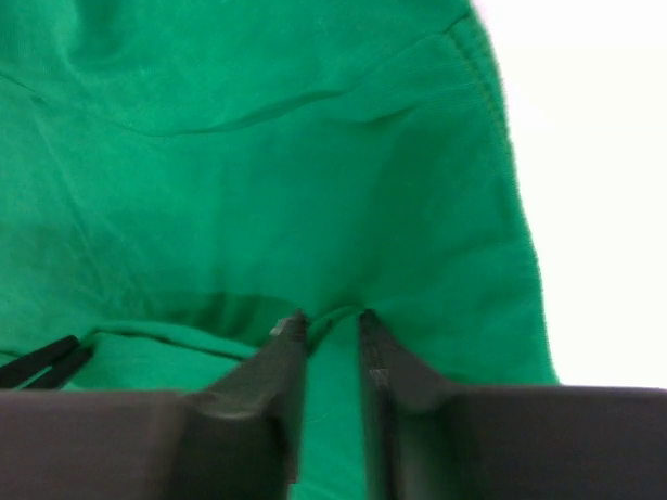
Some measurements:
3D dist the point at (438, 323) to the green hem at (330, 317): 44mm.
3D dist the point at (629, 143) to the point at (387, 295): 88mm.
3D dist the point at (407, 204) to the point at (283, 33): 68mm.
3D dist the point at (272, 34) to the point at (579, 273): 124mm.
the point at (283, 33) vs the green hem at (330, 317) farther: The green hem at (330, 317).
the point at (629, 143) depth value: 114mm.
